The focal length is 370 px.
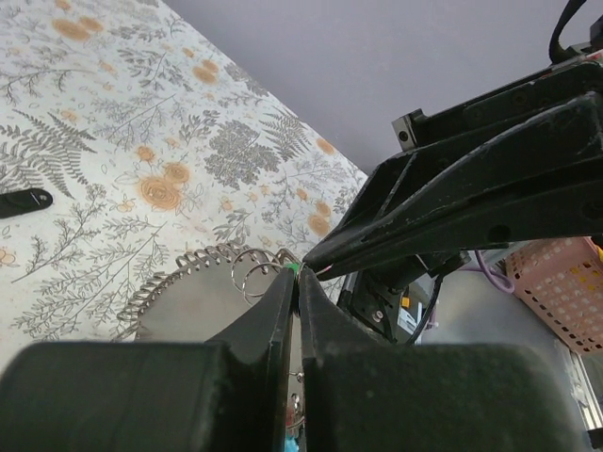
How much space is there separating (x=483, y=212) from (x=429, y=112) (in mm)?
589

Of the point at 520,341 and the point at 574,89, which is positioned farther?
the point at 520,341

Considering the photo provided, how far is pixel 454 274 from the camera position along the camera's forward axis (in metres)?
0.661

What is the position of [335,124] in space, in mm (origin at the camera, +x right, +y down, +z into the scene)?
(64, -210, 727)

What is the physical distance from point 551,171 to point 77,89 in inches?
17.86

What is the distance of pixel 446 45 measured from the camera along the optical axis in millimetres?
609

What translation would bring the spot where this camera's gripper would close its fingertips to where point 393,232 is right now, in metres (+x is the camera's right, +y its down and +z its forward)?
(0.041, -0.018, 0.004)

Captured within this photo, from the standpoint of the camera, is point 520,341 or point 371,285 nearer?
point 371,285

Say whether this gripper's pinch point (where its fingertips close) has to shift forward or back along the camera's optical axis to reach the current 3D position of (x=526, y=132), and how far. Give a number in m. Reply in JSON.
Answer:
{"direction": "back", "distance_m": 0.019}

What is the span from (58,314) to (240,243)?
0.610 ft

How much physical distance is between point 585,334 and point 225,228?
30.03 inches

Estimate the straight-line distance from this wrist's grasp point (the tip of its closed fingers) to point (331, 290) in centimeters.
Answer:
30.5

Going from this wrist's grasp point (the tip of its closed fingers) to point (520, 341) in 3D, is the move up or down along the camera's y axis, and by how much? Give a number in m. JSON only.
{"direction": "down", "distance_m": 0.181}

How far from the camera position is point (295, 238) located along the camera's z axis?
1.530 feet

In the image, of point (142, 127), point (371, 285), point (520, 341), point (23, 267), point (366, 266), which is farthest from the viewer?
point (520, 341)

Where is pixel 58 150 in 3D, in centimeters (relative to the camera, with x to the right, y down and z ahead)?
(-23.1, -7.6, 34.1)

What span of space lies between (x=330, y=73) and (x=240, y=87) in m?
0.176

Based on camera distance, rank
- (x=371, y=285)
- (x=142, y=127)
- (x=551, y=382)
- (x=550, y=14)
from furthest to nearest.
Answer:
(x=550, y=14) → (x=371, y=285) → (x=142, y=127) → (x=551, y=382)

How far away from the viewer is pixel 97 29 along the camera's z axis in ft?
1.587

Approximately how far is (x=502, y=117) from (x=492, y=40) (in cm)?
55.5

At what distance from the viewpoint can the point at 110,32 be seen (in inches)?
19.59

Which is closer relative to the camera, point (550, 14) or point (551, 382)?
point (551, 382)

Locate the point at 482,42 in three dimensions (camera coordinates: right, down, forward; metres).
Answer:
(0.293, -0.308, 0.593)

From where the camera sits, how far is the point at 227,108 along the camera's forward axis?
554 millimetres

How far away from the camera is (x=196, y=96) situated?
527 mm

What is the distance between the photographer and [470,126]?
0.536ft

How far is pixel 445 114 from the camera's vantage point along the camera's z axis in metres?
0.183
